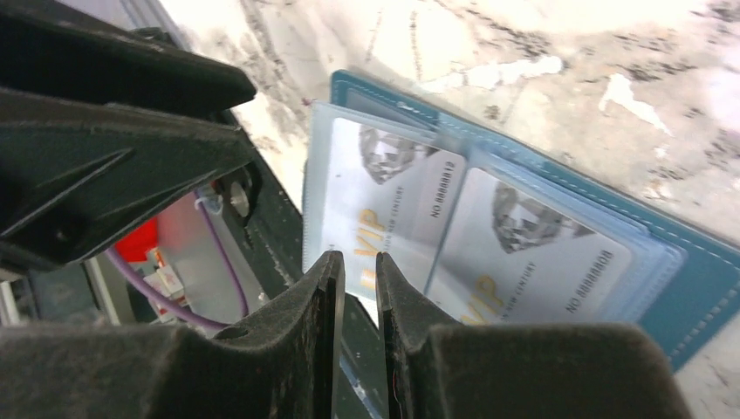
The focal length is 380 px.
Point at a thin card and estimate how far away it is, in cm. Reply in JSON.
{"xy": [531, 268], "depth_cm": 12.2}
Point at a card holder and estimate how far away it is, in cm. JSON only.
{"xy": [695, 305], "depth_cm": 9.7}
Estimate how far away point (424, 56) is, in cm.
14.4
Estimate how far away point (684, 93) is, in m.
0.090
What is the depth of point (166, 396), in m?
0.032
